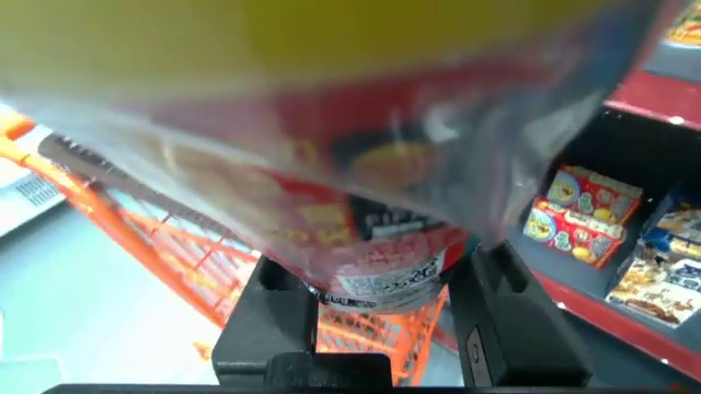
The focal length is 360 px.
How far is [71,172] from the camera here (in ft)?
1.437
